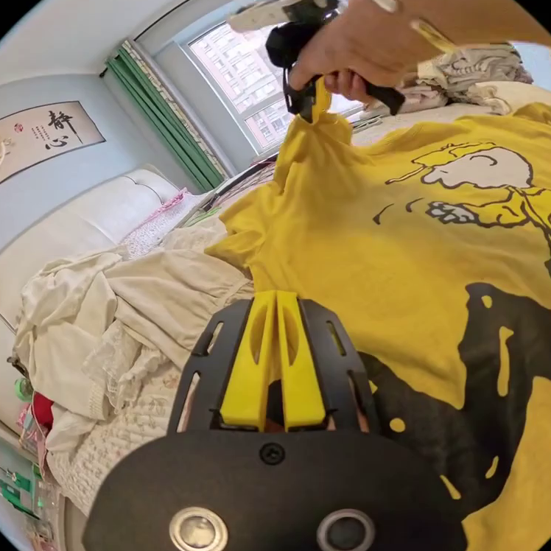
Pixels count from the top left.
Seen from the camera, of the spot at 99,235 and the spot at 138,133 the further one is the spot at 138,133.
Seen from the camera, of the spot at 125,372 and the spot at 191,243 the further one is the spot at 191,243.
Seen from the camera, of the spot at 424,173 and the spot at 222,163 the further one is the spot at 222,163.
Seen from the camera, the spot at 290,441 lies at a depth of 4.5 cm.
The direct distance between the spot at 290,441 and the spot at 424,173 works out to 28.9 cm.
